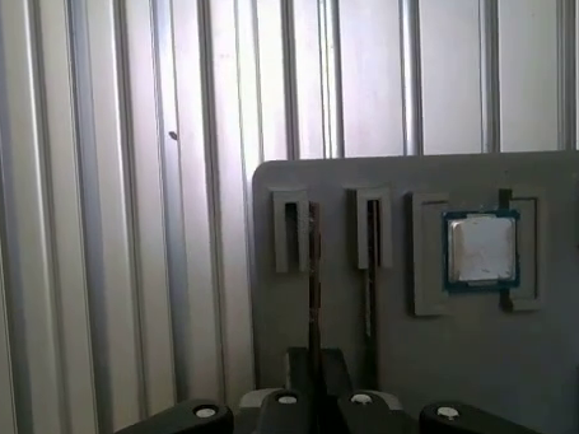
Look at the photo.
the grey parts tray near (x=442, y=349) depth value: 24.6 cm
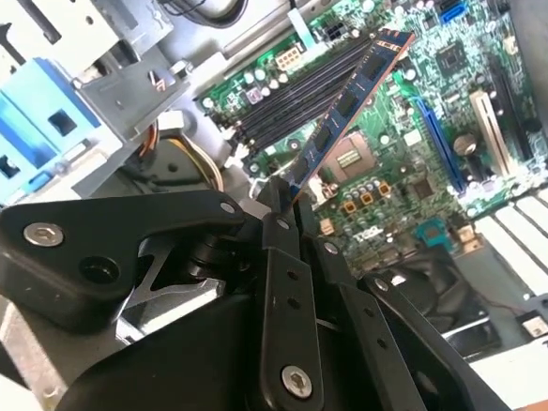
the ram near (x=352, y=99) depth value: 14.2 cm
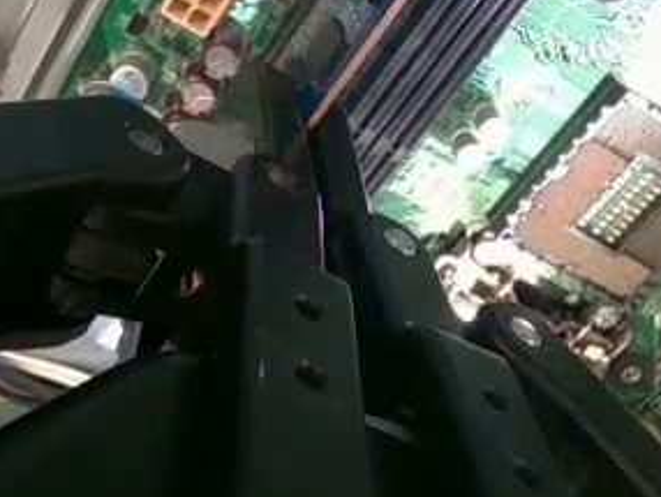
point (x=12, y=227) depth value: 9.2 cm
